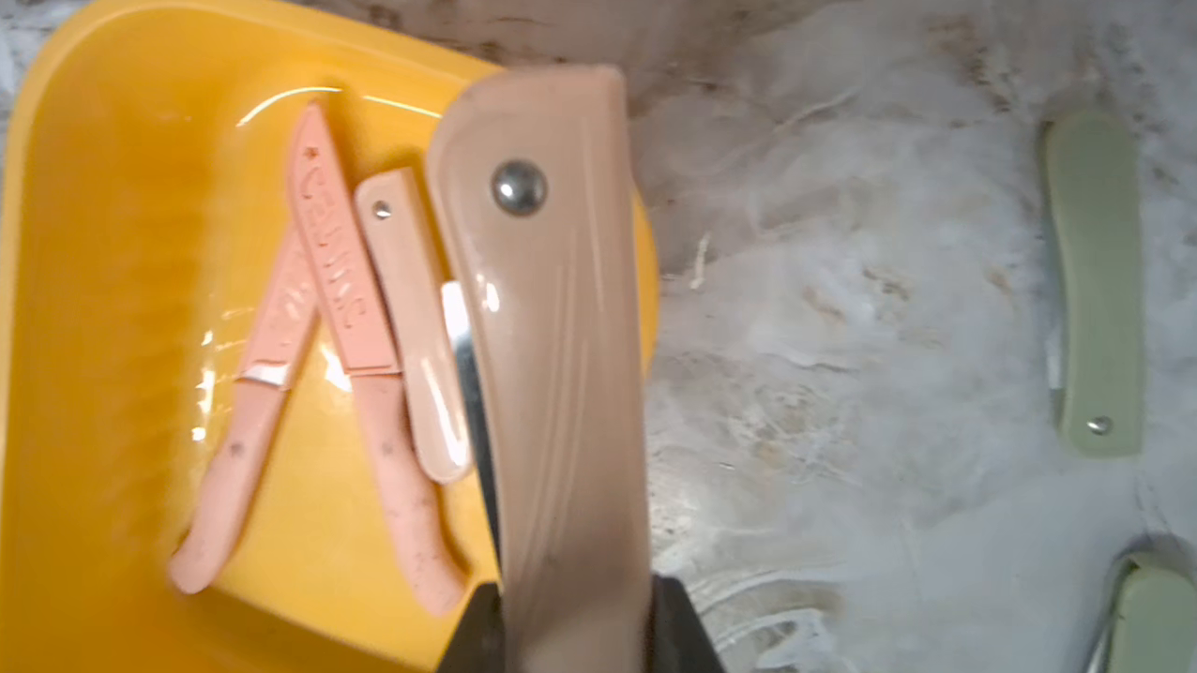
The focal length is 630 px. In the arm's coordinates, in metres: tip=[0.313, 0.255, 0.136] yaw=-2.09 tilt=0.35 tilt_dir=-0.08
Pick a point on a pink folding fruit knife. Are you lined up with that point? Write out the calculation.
Pink folding fruit knife: at (547, 331)
Spot straight below the gripper: (583, 617)
Offset right in the image ≈ -0.002 m
Offset up in the image ≈ 0.045 m
Image right, in the arm's axes = (cos(yaw), sin(yaw)) = (cos(-2.09), sin(-2.09)) = (-0.496, -0.868)
Image up, in the arm's axes = (-sin(yaw), cos(yaw)) = (0.868, -0.496)
Move = offset right * image right + offset up * image up = -0.002 * (-0.496, -0.868) + 0.045 * (0.868, -0.496) = (0.040, -0.021) m
Goal = tip + move = (0.313, 0.255) + (0.040, -0.021) = (0.353, 0.234) m
Distance to move = sqrt(0.040^2 + (-0.021)^2) = 0.045 m
Lined up (within 0.02 m)? 0.045 >= 0.02, so no
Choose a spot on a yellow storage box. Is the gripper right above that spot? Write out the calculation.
Yellow storage box: at (101, 378)
Spot straight below the gripper: (583, 617)
Offset right in the image ≈ -0.164 m
Offset up in the image ≈ -0.001 m
Image right, in the arm's axes = (cos(yaw), sin(yaw)) = (cos(-2.09), sin(-2.09)) = (-0.496, -0.868)
Image up, in the arm's axes = (-sin(yaw), cos(yaw)) = (0.868, -0.496)
Move = offset right * image right + offset up * image up = -0.164 * (-0.496, -0.868) + (-0.001) * (0.868, -0.496) = (0.080, 0.143) m
Goal = tip + move = (0.313, 0.255) + (0.080, 0.143) = (0.393, 0.398) m
Distance to move = sqrt(0.080^2 + 0.143^2) = 0.164 m
Lined up (within 0.02 m)? 0.164 >= 0.02, so no
